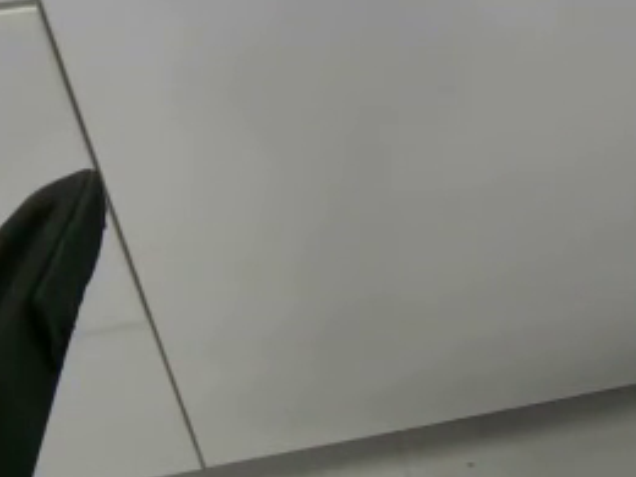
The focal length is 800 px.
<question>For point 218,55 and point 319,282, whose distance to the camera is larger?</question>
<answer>Point 319,282.</answer>
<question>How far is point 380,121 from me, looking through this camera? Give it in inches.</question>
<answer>14.2 in.</answer>
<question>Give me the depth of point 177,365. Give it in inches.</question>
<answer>19.2 in.</answer>
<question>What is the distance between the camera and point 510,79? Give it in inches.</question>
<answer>14.1 in.</answer>
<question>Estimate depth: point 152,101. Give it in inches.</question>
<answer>12.8 in.</answer>
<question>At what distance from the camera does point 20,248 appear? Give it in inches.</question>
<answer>4.2 in.</answer>
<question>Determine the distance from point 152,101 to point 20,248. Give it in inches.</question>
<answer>8.9 in.</answer>
